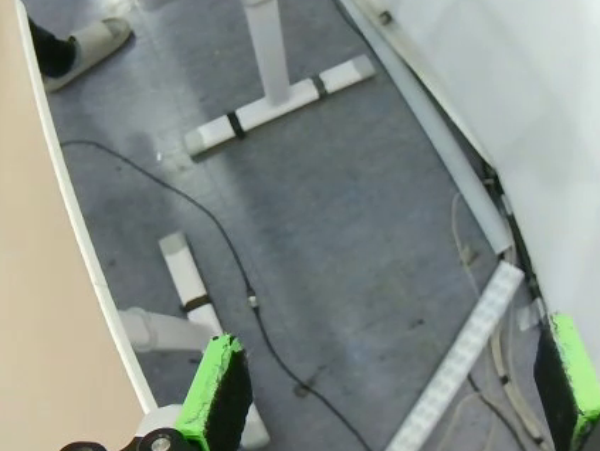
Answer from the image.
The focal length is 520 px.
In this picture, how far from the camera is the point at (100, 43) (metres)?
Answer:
1.427 m
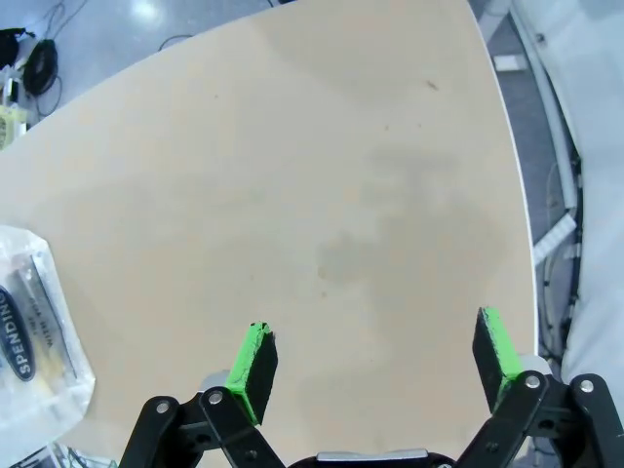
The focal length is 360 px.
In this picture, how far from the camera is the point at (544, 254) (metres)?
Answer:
1.181 m
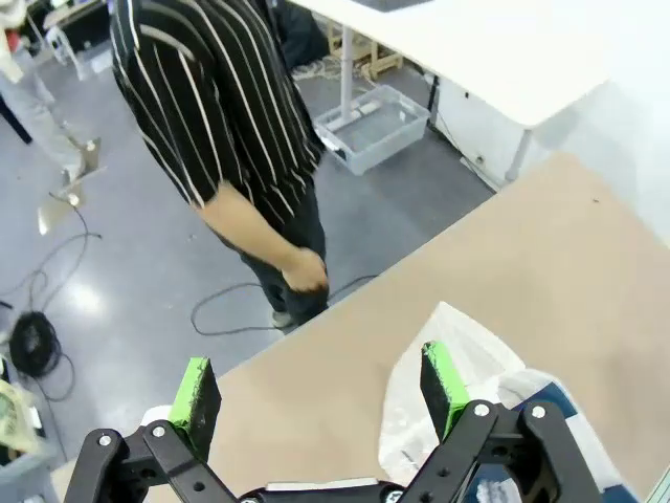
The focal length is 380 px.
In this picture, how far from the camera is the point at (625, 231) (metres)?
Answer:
0.609 m
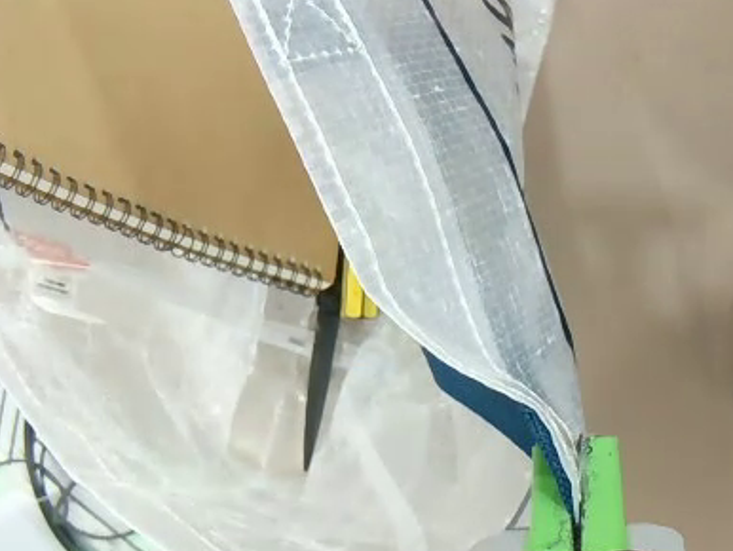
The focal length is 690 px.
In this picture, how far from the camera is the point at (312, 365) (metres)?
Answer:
0.369 m
